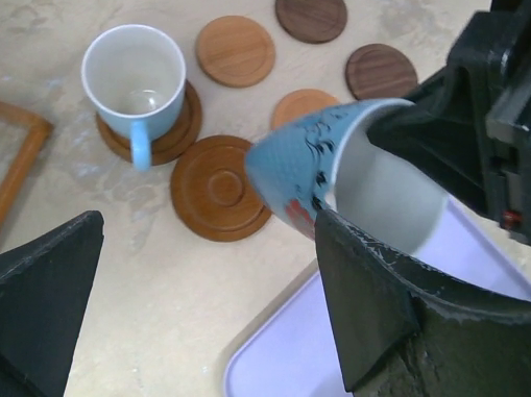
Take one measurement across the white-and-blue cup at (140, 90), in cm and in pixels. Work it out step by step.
Real size ≈ 8.1 cm
Edge pixels: (102, 117), (184, 60)
Apparent size = √((184 - 102)² + (117 - 60)²) = 100 px
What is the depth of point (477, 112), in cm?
13.5
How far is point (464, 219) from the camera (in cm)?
43.6
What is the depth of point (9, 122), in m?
0.410
